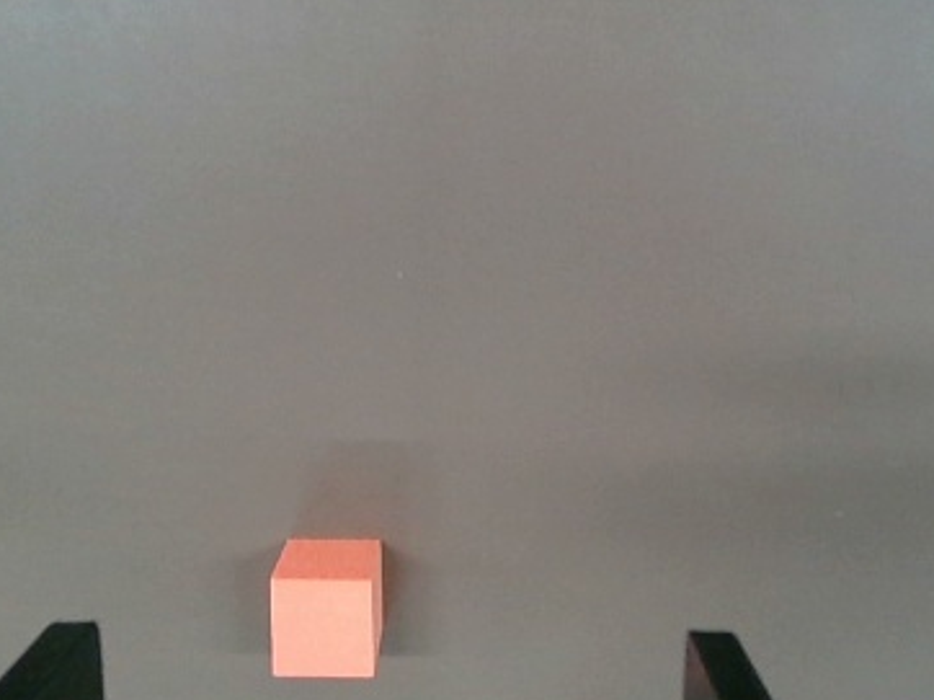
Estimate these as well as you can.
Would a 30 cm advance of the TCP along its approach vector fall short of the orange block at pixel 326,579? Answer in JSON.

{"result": true}

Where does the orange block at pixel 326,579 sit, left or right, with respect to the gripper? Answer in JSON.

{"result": "left"}

